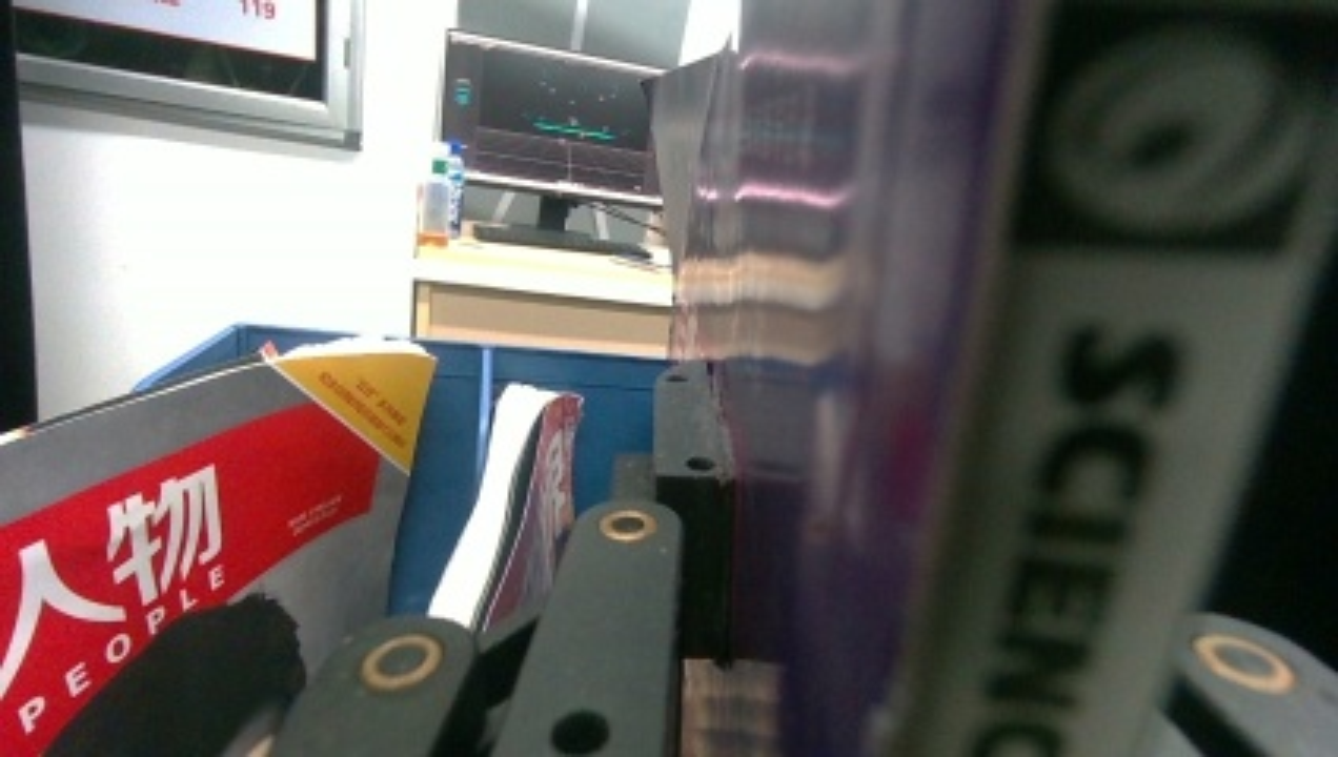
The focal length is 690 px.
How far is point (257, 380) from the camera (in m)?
0.183
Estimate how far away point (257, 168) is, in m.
1.210
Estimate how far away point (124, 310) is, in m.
1.223
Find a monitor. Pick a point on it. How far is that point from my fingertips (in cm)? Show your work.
Where the fingertips would meet: at (734, 417), depth ≈ 11.2 cm
Monitor: at (544, 108), depth ≈ 168.6 cm
Forward = object depth - fingertip depth = 168.6 - 11.2 = 157.4 cm
Right of the fingertips ≈ -31.8 cm
Down from the fingertips ≈ -67.1 cm
Total distance = √(forward² + right² + down²) = √(157.4² + (-31.8)² + (-67.1)²) = 174.0 cm
